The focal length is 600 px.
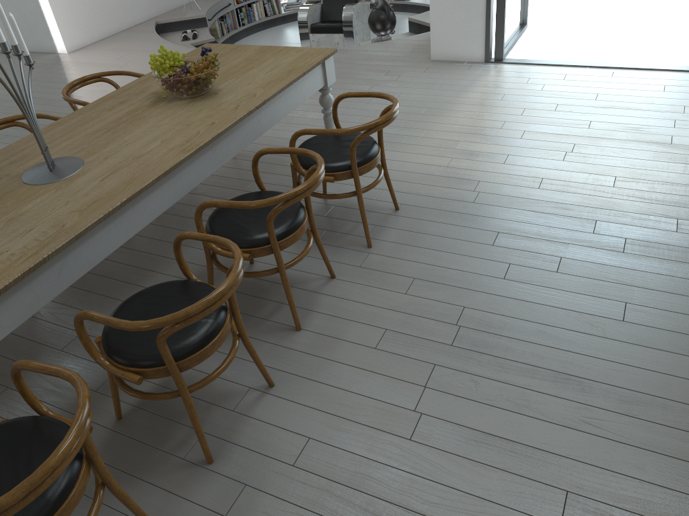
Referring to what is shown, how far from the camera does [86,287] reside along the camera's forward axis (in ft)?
10.7

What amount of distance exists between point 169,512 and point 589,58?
4993mm

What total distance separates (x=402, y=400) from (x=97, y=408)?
1.29 metres

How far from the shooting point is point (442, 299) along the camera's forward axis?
9.40 feet

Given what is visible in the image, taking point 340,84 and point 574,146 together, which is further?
point 340,84

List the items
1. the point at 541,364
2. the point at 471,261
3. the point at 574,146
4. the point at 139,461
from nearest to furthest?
1. the point at 139,461
2. the point at 541,364
3. the point at 471,261
4. the point at 574,146

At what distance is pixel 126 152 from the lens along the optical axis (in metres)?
2.73

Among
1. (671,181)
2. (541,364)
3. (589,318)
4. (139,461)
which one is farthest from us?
(671,181)

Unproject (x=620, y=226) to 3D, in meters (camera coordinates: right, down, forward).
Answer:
(1.48, -0.07, 3.20)

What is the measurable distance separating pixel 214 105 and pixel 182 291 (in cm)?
119

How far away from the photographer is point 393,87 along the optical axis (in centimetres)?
525

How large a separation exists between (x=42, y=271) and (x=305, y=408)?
1.12 m

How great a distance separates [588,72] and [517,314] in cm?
318

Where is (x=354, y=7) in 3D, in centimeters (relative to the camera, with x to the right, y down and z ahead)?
(14, -315, 804)

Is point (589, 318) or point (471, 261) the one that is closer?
point (589, 318)

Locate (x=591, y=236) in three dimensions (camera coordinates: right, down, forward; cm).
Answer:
(131, -2, 315)

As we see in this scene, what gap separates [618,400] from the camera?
2.28 m

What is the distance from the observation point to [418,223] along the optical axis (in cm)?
343

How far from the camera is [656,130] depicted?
406 centimetres

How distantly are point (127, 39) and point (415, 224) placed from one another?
5.84 metres

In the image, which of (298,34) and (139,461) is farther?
(298,34)

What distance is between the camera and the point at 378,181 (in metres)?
3.25

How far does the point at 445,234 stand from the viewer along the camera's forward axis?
331 centimetres
